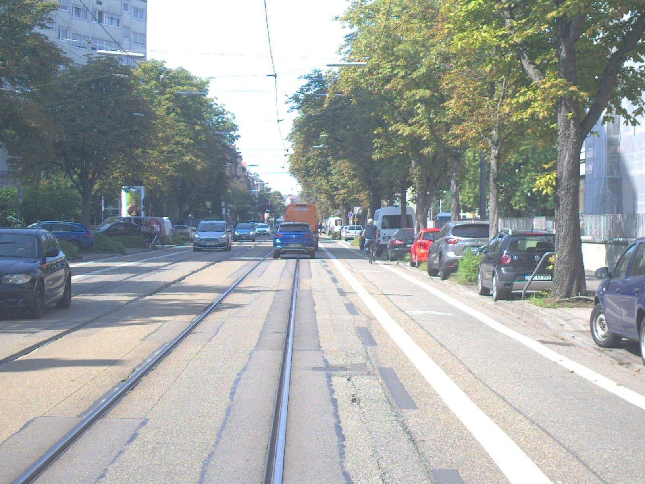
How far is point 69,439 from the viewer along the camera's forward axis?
990 centimetres

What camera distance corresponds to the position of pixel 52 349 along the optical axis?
670 inches

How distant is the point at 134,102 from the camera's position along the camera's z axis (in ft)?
251

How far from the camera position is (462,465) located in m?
8.96

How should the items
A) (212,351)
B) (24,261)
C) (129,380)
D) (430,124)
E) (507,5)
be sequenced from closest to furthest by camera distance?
(129,380) < (212,351) < (24,261) < (507,5) < (430,124)

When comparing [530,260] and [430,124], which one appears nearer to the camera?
[530,260]

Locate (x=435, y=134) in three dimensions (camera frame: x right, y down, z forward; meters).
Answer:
(3.68, -3.48, 44.85)

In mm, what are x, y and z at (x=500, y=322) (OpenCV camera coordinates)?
(2999, 1349, 23246)

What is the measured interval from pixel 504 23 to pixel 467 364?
13672mm

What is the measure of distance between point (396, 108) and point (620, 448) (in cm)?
4506

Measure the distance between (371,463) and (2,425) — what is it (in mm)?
3070

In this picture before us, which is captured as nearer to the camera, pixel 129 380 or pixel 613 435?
pixel 613 435

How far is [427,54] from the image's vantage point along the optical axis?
143ft

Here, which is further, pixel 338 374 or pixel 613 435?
pixel 338 374

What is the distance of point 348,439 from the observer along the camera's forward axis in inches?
394

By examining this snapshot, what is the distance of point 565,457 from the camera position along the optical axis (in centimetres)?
946

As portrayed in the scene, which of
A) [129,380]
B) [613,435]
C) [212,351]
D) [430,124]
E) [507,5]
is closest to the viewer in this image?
[613,435]

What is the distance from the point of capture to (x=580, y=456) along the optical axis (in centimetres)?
961

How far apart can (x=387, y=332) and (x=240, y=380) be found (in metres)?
6.53

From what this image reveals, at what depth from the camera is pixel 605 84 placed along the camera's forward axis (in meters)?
24.8

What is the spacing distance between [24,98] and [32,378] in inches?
1507

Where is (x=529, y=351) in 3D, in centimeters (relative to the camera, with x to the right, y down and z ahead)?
(270, 141, 1806)

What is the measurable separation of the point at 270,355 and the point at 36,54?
3700 cm
